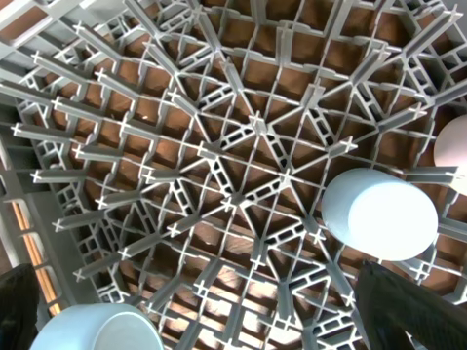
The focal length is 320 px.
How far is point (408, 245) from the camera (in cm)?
21.3
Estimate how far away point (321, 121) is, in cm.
31.5
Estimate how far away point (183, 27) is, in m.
0.342
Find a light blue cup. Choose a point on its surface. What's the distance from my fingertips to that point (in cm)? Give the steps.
Where the fingertips would meet: at (198, 290), depth ≈ 9.5 cm
Light blue cup: at (378, 214), depth ≈ 21.7 cm
Forward = object depth - fingertip depth = 21.7 - 9.5 = 12.2 cm
Right of the fingertips ≈ 12.4 cm
Down from the fingertips ≈ -0.7 cm
Distance = √(forward² + right² + down²) = √(12.2² + 12.4² + (-0.7)²) = 17.4 cm
